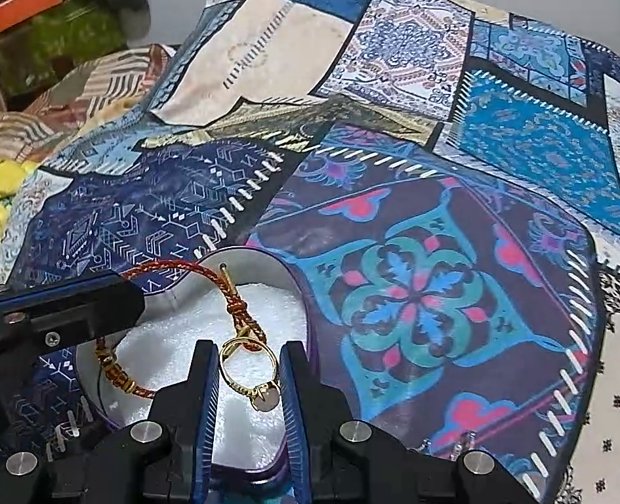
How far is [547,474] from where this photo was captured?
14.3 cm

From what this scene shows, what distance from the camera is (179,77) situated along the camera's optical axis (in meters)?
0.47

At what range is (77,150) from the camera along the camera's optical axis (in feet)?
1.14

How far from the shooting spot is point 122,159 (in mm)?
321

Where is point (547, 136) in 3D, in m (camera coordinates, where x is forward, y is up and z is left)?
(0.425, 0.139, -0.299)

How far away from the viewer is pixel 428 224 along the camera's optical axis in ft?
0.70

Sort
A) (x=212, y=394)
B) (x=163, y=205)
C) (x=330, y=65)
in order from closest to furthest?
(x=212, y=394), (x=163, y=205), (x=330, y=65)

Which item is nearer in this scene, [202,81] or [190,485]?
[190,485]

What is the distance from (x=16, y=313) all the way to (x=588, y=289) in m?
0.26

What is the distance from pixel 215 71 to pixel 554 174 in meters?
0.41

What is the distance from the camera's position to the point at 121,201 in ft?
0.77

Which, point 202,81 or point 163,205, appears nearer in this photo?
point 163,205

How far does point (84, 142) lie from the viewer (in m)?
0.35

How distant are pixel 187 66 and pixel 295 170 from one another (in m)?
0.32

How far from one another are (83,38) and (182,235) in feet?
4.99

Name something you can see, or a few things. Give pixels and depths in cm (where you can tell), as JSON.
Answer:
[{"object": "red braided bracelet", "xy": [184, 269]}, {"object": "gold ring", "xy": [248, 361]}, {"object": "heart-shaped jewelry box", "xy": [255, 306], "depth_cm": 16.9}]

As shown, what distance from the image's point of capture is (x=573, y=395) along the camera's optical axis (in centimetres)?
15.6

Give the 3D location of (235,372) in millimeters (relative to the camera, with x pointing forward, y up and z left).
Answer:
(149, -46, 28)
